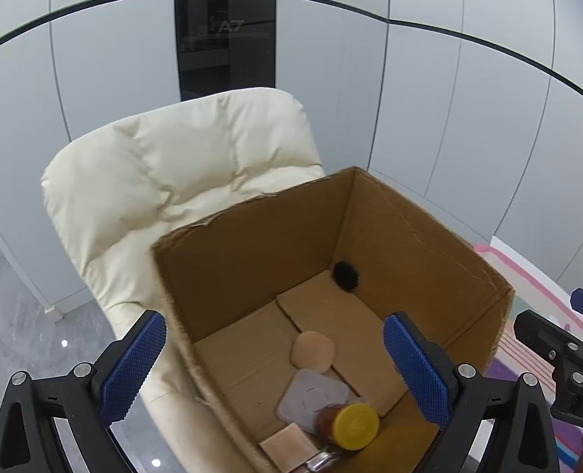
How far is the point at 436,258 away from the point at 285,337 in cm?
24.9

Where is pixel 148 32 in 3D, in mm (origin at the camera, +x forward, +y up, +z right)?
(508, 593, -398)

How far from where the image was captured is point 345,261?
0.458 m

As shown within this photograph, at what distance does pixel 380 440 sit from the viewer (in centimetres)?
21.5

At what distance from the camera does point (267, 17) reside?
0.703m

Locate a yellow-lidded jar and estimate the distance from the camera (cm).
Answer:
(356, 420), 22.8 cm

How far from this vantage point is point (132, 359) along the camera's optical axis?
0.234 ft

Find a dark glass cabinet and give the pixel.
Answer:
(226, 20)

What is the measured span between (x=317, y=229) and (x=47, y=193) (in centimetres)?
40.0

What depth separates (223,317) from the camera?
37.0cm

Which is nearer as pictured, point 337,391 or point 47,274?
point 337,391

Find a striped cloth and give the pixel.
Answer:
(521,361)

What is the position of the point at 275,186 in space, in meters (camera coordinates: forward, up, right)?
(0.502, 0.095, -0.030)

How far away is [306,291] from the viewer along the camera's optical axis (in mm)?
453

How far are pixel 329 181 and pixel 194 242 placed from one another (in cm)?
18.8

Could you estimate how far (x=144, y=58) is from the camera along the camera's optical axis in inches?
21.78

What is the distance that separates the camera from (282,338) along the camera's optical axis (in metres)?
0.387

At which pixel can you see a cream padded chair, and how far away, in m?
(172, 171), 0.392 m

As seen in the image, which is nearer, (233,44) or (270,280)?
(270,280)

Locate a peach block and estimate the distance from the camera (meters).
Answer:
(289,447), 0.232 meters

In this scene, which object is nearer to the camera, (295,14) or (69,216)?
(69,216)

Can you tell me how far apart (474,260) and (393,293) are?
154mm

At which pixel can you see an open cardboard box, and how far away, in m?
(427, 223), 0.302 m
